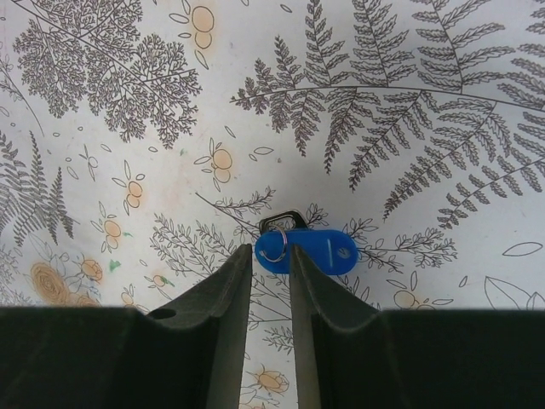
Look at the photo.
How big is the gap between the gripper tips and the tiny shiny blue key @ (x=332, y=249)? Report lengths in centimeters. The tiny shiny blue key @ (x=332, y=249) sits 2.8 centimeters from the gripper's fingertips.
